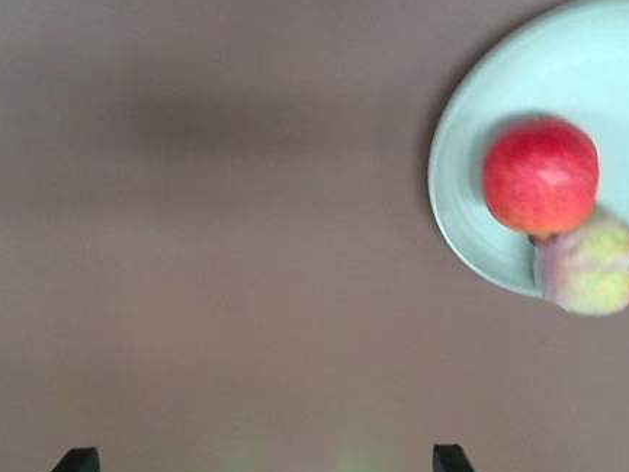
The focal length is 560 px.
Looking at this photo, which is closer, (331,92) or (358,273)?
(331,92)

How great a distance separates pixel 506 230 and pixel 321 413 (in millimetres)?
279

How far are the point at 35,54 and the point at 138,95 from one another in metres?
0.08

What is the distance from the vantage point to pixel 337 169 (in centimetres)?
43.4

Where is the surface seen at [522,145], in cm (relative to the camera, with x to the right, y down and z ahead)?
(13.4, -5.8, 36.5)

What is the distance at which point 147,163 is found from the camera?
44.5 centimetres

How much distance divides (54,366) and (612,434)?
0.58m

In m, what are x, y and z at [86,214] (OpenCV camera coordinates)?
(-0.195, -0.018, 0.477)

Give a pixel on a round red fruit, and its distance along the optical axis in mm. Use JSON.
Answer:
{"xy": [538, 175], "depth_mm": 361}

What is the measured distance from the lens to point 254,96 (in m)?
0.41

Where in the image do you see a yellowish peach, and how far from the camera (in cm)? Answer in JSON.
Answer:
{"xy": [591, 267], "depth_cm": 38.6}

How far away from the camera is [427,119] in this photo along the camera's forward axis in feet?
1.34

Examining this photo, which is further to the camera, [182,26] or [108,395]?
[108,395]

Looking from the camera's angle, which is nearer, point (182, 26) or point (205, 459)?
point (182, 26)

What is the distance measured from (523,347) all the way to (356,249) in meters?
0.19

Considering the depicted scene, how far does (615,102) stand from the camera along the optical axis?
1.269 ft

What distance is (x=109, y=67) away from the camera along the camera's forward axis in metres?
0.40

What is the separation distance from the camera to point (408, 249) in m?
0.47

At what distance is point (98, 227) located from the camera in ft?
1.59
